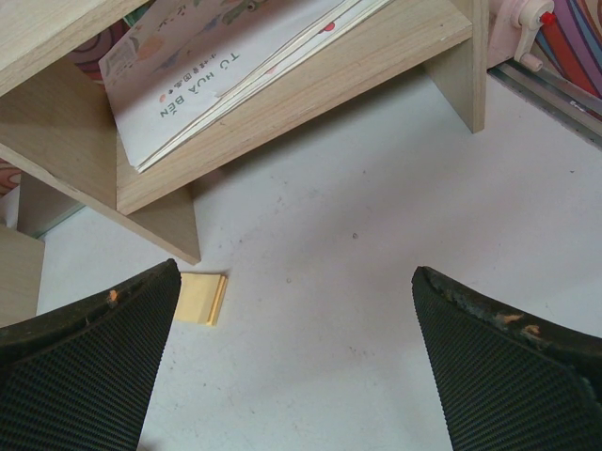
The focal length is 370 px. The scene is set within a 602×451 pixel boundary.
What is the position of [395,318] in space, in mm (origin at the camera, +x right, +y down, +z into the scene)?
(80, 74, 312)

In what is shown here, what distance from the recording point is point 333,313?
333 millimetres

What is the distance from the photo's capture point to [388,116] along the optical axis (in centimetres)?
40.5

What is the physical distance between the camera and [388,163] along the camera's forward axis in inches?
14.91

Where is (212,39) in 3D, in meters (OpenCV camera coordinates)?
(-0.078, -0.168, 0.327)

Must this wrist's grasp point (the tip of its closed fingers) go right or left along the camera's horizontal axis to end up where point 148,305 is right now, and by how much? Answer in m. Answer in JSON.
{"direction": "left", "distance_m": 0.047}

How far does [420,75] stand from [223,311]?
333 mm

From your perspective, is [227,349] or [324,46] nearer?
[324,46]

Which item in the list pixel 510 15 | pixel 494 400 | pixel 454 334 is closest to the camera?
pixel 494 400

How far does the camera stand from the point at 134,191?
31.7cm

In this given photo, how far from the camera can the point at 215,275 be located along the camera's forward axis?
1.279 feet

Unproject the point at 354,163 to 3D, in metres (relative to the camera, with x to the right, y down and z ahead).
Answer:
(0.057, -0.070, 0.395)

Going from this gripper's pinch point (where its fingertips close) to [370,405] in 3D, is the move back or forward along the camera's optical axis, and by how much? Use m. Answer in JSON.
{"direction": "forward", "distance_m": 0.141}

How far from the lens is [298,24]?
298 millimetres

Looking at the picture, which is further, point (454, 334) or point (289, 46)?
point (289, 46)

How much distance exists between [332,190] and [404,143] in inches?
3.47

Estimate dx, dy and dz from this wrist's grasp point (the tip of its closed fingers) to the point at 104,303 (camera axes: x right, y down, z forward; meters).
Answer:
(-0.050, 0.002, -0.052)

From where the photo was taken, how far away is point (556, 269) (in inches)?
11.12

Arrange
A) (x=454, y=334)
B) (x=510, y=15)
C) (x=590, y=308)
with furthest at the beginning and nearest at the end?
1. (x=510, y=15)
2. (x=590, y=308)
3. (x=454, y=334)

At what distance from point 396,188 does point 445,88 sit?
0.12m

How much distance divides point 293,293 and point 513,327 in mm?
279

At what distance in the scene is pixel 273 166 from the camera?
0.44 meters

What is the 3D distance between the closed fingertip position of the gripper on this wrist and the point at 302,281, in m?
0.21

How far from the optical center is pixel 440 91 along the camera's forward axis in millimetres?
392

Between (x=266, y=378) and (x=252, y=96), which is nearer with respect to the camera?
(x=252, y=96)

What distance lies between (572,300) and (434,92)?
0.24 meters

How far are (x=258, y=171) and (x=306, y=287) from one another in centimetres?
16.2
